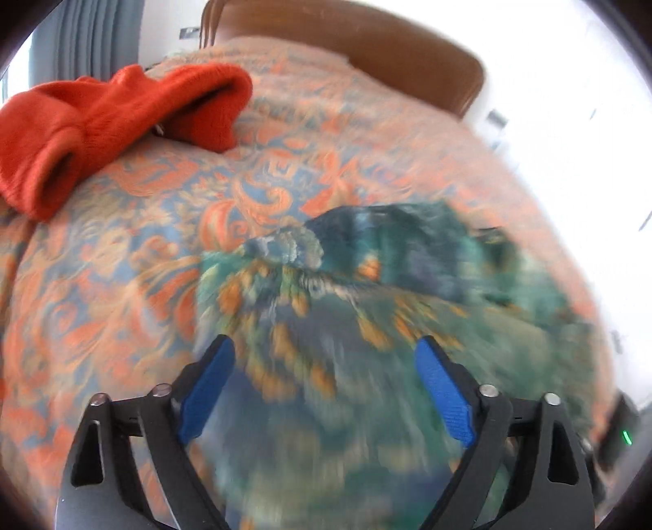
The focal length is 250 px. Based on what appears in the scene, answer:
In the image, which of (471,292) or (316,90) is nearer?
(471,292)

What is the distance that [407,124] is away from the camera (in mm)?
759

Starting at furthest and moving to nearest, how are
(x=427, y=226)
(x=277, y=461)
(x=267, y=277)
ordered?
1. (x=427, y=226)
2. (x=267, y=277)
3. (x=277, y=461)

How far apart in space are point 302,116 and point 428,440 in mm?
611

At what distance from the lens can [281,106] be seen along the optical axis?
0.500m

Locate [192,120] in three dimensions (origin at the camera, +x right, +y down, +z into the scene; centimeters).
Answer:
(-20.5, -23.2, 30.3)

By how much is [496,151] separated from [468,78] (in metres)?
0.733

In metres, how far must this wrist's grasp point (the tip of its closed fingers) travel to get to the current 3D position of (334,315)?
0.056

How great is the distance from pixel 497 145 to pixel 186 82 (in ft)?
7.303

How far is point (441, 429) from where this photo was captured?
0.147 m

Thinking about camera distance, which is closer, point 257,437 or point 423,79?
point 257,437

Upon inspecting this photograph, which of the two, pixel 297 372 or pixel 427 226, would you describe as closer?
pixel 297 372

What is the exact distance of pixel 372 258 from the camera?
8.99 inches

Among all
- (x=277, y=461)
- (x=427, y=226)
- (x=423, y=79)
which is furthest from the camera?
(x=423, y=79)

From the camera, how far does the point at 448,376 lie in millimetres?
78

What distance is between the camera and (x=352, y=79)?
962 millimetres

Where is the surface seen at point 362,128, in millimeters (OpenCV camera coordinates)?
(99, -366, 576)

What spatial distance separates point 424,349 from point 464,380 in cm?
2.8

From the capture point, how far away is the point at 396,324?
7.68 inches

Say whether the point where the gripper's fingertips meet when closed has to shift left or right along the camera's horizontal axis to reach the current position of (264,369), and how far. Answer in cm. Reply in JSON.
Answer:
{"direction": "left", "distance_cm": 3.9}

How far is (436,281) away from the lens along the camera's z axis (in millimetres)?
239

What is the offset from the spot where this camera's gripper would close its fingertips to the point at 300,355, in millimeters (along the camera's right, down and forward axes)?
(-16, 22, 32)

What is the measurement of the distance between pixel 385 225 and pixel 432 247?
0.062m

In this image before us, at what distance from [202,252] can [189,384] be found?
181 mm

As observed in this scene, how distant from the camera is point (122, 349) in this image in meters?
0.155

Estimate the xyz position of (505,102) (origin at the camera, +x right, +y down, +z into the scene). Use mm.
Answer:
(1401, -1301, 1238)

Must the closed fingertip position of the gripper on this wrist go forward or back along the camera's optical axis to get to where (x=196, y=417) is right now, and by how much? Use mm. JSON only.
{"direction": "back", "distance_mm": 64}
